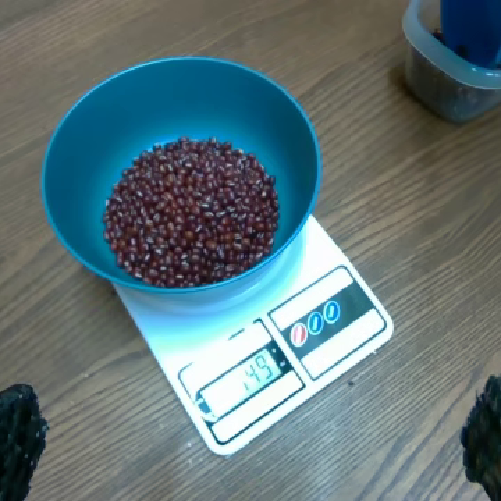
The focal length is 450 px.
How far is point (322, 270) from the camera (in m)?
0.331
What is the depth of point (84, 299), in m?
0.342
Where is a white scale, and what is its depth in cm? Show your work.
Pixel: (253, 347)
Edges: (166, 374), (352, 267)
Apparent size = √((352 - 166)² + (374 - 267)²) = 215 px
Actual size ≈ 15.0 cm
Depth = focal length × actual size / apparent size = 450 × 15.0 / 215 = 31.4 cm
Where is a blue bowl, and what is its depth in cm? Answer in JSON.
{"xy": [201, 98], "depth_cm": 32.6}
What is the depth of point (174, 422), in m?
0.307
